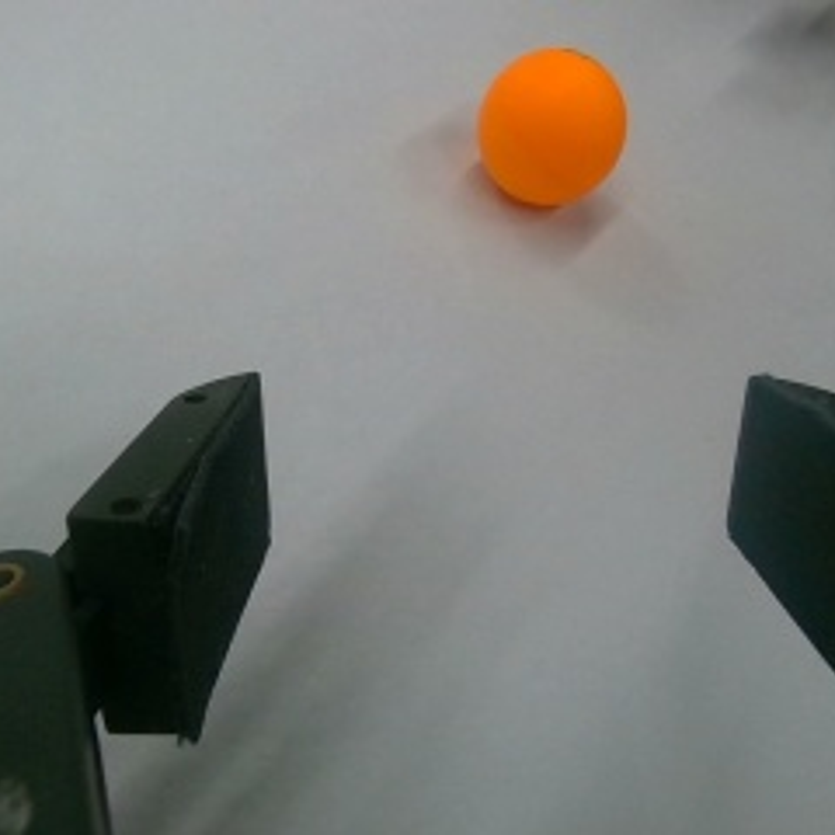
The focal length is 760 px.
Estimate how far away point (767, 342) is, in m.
0.208
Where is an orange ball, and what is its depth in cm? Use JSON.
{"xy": [554, 113], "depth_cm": 18.9}
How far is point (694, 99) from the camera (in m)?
0.272
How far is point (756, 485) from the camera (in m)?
0.099
